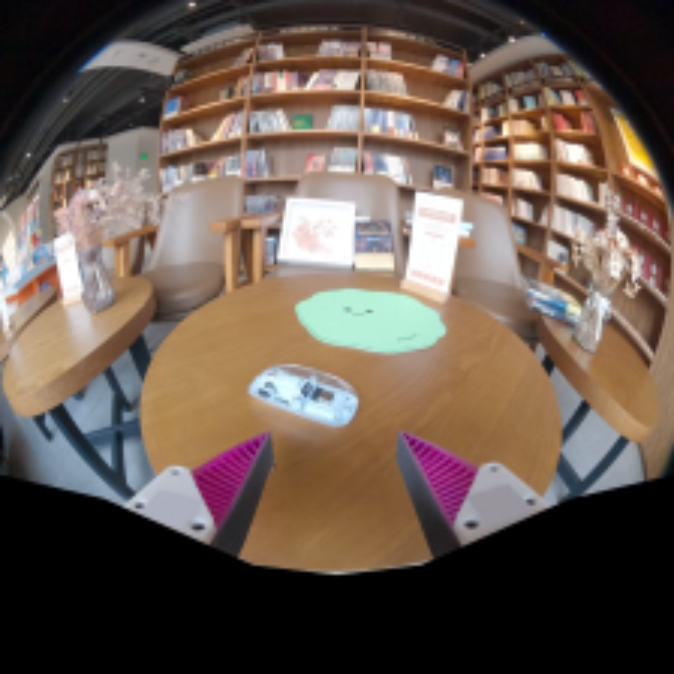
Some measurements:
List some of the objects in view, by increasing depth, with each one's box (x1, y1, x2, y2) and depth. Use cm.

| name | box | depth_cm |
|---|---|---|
| green mouse pad | [295, 289, 445, 355] | 42.5 |
| white sign stand | [400, 193, 463, 304] | 46.7 |
| book | [355, 217, 394, 271] | 99.6 |
| white picture frame | [277, 199, 355, 268] | 100.7 |
| brown leather chair | [271, 172, 406, 277] | 105.1 |
| brown leather chair | [141, 175, 244, 322] | 105.7 |
| brown leather chair | [442, 187, 539, 346] | 109.4 |
| book | [292, 114, 313, 129] | 156.4 |
| book | [433, 165, 454, 190] | 174.2 |
| book | [304, 153, 325, 172] | 180.6 |
| book | [512, 223, 527, 247] | 241.2 |

